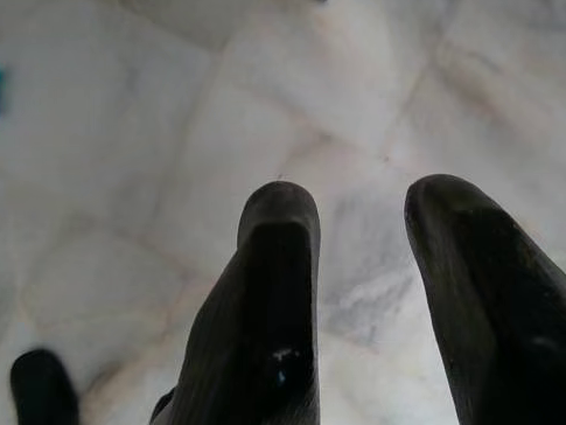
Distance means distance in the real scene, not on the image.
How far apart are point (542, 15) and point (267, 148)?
485mm

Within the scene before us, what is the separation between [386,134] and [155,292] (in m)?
0.39

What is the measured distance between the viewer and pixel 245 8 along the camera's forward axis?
691 millimetres

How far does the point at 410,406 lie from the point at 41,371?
1.614ft

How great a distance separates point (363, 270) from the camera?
2.173 ft

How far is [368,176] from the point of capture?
674mm

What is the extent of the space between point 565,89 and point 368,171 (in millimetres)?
336

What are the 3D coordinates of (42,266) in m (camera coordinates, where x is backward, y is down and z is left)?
(-0.663, 0.073, 0.328)

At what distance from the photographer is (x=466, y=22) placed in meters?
0.70

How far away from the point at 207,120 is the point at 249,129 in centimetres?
6.2

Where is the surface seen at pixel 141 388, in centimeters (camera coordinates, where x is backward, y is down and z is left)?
(-64.9, 23.3, 18.7)

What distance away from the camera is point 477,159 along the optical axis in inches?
26.63

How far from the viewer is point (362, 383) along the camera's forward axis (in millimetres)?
648

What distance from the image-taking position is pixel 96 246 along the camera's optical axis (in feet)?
2.18

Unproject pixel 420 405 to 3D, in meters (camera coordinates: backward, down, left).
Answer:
(-0.645, 0.262, -0.188)

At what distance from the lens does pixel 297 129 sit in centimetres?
67.9

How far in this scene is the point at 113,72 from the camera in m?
0.69

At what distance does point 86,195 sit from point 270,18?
369 mm
